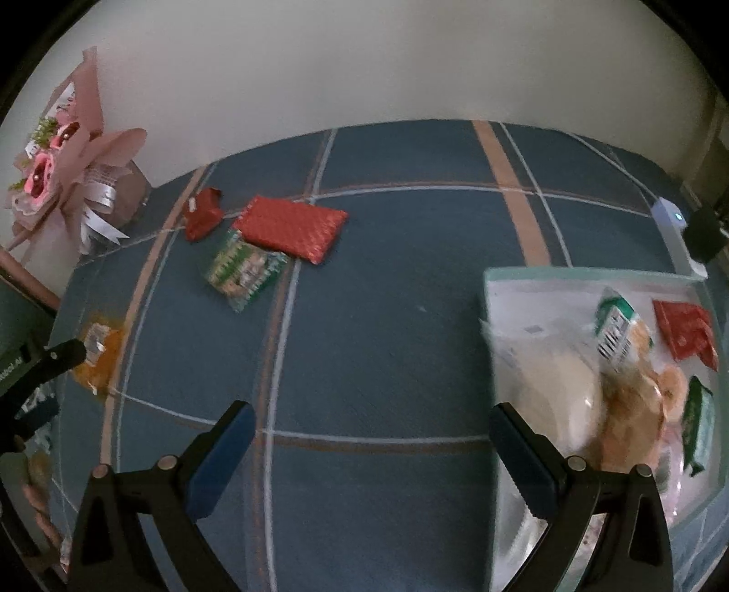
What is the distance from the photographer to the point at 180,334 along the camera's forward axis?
0.736 ft

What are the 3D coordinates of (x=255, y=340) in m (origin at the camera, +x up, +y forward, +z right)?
(-0.017, 0.208, -0.090)

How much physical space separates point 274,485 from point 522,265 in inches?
9.86

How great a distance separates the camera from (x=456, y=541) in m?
0.129

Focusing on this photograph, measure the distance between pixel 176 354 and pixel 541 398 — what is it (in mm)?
288

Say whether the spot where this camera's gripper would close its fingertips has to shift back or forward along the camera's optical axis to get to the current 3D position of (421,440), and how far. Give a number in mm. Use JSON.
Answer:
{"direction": "forward", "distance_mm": 33}

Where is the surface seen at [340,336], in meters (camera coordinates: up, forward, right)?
(-0.012, 0.199, -0.021)

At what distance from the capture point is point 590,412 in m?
0.108

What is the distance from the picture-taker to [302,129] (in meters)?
0.328

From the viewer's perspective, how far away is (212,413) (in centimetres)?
18.8

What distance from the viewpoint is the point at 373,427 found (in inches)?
6.68

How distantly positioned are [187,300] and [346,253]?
0.169 m

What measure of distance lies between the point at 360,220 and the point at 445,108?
23.4cm

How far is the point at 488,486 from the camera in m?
0.141

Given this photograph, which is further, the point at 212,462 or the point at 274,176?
the point at 274,176

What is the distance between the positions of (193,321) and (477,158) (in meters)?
0.344

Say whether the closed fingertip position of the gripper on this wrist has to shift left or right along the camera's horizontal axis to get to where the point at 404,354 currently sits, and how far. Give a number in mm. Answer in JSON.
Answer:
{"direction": "right", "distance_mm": 23}

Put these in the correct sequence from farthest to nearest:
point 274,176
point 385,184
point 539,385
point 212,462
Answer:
point 274,176, point 385,184, point 539,385, point 212,462

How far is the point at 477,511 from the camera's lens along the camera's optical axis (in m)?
0.136

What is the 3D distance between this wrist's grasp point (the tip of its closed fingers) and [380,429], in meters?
0.052

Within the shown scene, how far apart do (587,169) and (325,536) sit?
1.546ft

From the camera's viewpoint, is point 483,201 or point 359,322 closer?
point 359,322

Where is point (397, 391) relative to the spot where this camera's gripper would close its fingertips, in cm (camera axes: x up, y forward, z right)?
(-1.1, 4.8, 1.7)

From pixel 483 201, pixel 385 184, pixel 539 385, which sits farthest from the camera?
pixel 385 184

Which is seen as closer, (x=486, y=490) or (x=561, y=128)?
(x=486, y=490)

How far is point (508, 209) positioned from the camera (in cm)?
22.4

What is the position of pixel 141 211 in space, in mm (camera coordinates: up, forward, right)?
(194, 349, -412)
